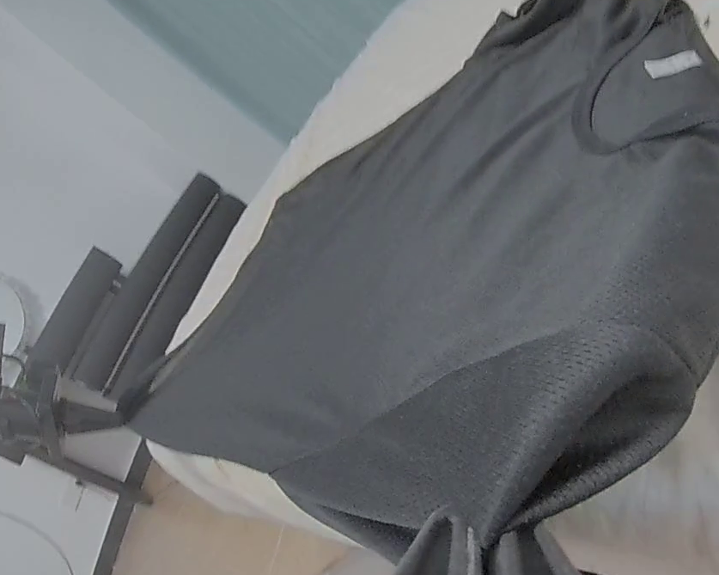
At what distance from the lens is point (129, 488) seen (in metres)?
1.98

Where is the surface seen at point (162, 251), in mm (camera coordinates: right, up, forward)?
(-969, 169, 2170)

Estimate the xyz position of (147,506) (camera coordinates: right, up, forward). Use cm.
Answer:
(-99.9, -97.2, 189.0)

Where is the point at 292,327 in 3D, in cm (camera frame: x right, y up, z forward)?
(-5.6, -3.3, 37.8)

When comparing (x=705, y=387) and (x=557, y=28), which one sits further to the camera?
(x=557, y=28)

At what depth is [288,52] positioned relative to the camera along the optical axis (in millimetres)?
2103

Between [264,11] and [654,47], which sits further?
[264,11]

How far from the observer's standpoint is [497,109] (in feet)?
1.02

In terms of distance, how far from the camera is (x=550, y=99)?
10.18 inches

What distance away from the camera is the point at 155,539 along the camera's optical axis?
163.4 cm

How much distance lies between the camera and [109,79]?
7.065 feet

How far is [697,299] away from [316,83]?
2.37 meters

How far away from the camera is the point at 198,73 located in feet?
7.87

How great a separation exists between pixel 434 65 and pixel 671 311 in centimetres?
55.5

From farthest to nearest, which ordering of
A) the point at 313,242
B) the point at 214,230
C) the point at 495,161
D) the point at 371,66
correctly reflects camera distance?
1. the point at 214,230
2. the point at 371,66
3. the point at 313,242
4. the point at 495,161

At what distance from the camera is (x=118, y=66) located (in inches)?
85.45

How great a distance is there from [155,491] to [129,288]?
0.91 m

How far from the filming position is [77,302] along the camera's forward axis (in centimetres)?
195.3

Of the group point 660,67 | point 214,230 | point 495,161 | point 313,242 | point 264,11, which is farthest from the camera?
point 214,230

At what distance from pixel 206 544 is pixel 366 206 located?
4.393ft

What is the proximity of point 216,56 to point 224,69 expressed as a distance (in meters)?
0.09

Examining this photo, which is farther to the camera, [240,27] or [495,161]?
[240,27]

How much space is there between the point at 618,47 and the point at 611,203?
5.69 inches
